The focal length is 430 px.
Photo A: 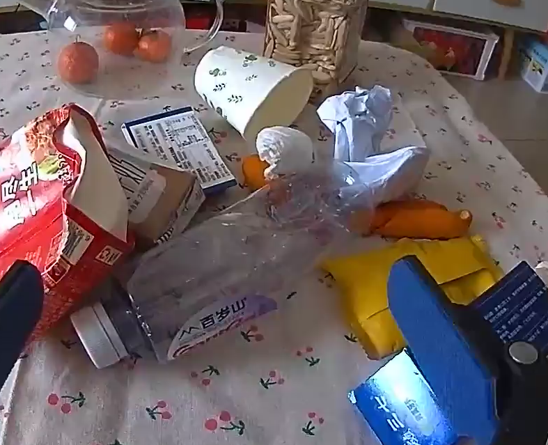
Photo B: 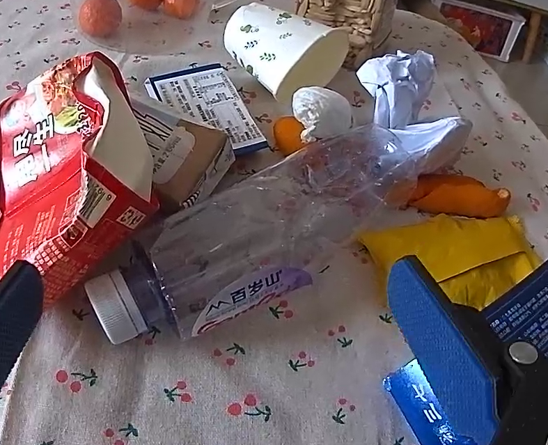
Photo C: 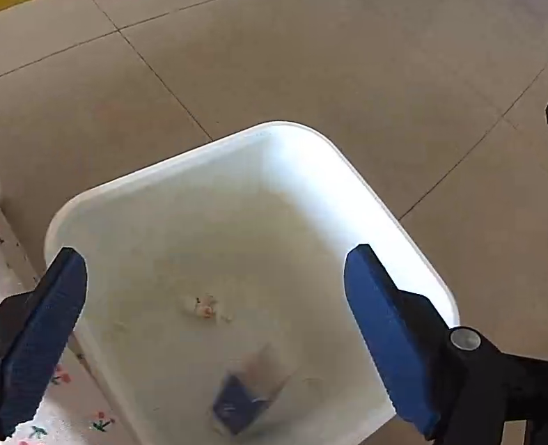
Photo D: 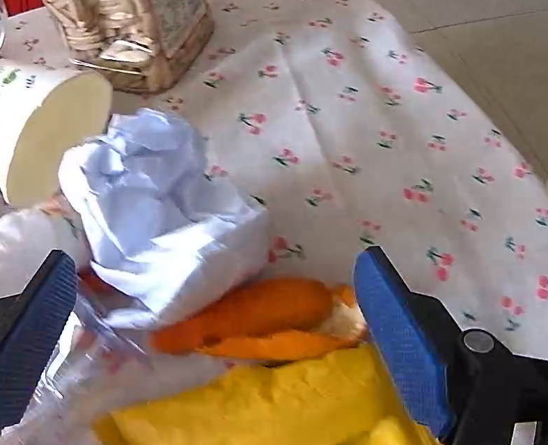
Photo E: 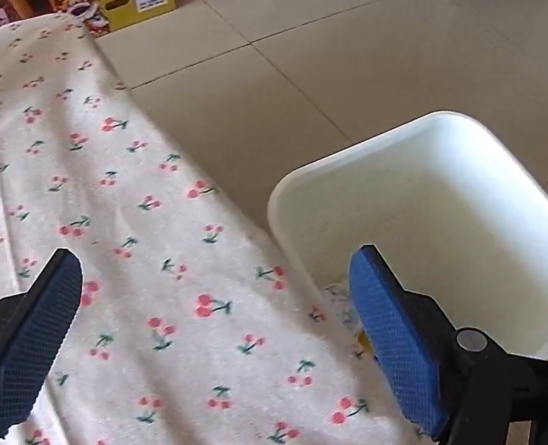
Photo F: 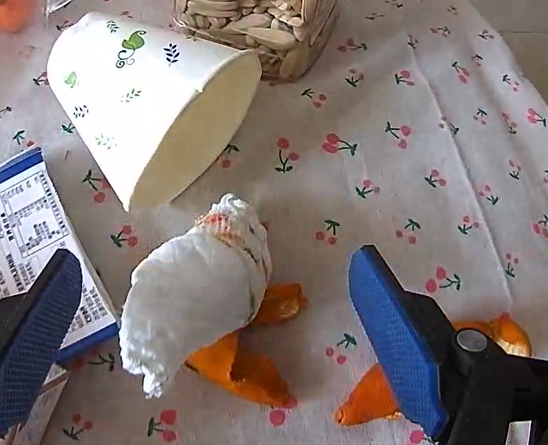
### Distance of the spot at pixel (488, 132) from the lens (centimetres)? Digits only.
23.5

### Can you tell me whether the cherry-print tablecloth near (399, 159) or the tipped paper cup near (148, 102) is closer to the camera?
tipped paper cup

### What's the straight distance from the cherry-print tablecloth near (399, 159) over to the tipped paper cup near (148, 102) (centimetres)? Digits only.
13.3

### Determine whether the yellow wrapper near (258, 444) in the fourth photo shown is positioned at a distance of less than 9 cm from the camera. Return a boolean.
false

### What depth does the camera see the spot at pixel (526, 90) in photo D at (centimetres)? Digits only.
68.4

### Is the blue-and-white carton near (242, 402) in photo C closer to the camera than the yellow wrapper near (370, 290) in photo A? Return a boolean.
false

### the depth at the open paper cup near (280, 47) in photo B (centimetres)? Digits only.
29.6

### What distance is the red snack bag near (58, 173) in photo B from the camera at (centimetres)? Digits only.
16.0

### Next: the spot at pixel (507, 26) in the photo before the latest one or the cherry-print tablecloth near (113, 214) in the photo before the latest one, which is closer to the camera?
cherry-print tablecloth near (113, 214) in the photo before the latest one

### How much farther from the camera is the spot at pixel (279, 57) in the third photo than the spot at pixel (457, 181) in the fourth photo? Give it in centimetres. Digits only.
54.9

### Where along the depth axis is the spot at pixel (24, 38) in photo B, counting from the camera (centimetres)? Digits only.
33.7

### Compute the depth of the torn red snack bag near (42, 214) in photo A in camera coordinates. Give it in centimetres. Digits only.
18.1

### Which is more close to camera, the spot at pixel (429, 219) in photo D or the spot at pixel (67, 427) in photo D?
spot at pixel (67, 427) in photo D

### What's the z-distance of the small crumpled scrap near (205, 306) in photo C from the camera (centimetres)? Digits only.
49.4

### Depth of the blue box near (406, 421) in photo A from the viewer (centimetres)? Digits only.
18.5

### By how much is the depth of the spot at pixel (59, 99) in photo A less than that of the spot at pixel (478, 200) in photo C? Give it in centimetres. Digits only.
35.2

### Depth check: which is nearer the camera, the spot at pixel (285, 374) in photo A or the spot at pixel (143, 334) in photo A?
spot at pixel (143, 334) in photo A

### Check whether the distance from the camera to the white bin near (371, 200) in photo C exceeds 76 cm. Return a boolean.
false

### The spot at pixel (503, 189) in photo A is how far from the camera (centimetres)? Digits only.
36.2

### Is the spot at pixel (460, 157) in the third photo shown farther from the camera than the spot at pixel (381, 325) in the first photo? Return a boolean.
true

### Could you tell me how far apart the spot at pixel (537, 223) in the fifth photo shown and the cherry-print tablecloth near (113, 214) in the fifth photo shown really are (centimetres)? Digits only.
34.1

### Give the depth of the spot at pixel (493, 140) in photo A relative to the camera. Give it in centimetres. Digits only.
41.7

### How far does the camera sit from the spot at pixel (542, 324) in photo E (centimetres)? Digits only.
34.2

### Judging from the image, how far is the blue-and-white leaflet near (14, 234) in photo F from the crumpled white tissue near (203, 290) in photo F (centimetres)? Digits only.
9.5

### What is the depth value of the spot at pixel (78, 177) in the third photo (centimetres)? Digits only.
56.5

